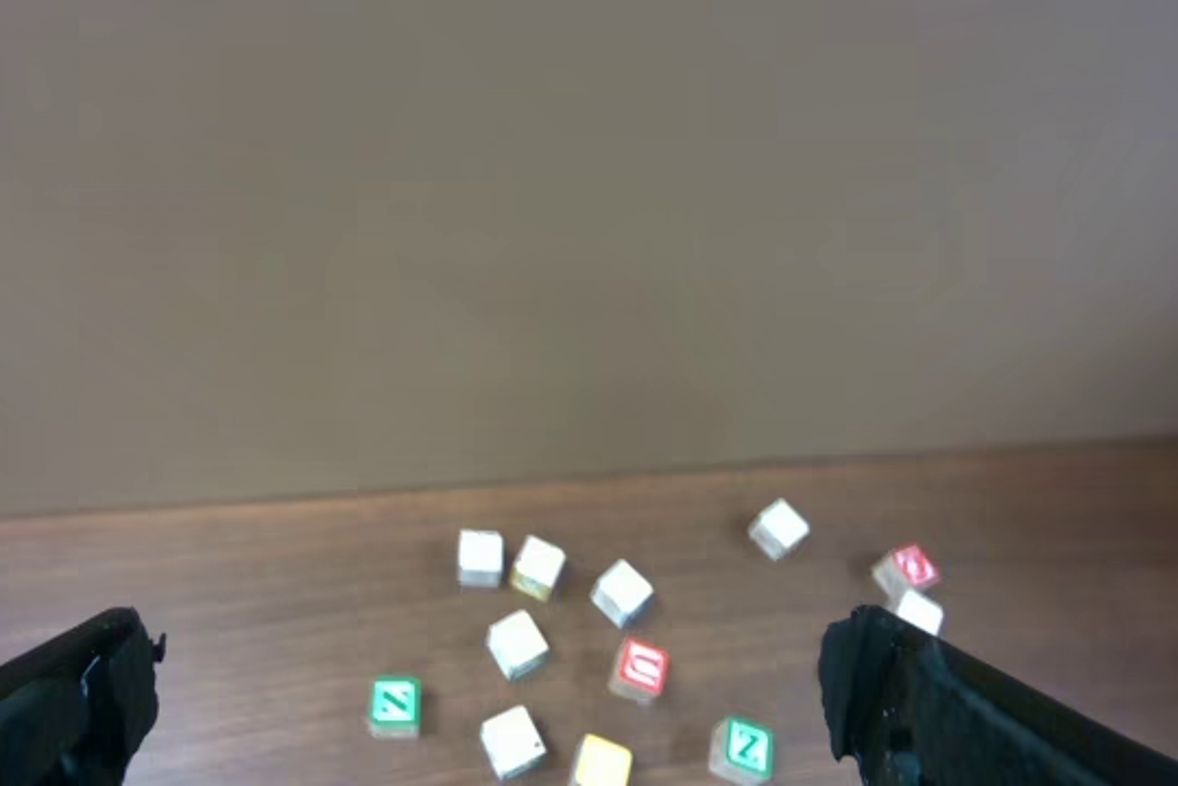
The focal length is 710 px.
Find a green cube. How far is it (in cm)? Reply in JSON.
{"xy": [393, 719], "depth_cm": 45.2}
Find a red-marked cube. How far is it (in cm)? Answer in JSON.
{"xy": [640, 664], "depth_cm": 49.0}
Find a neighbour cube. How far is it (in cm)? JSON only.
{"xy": [509, 734], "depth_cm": 45.3}
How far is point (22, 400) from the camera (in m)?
0.457
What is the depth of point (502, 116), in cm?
35.4
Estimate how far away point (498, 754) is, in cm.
44.6
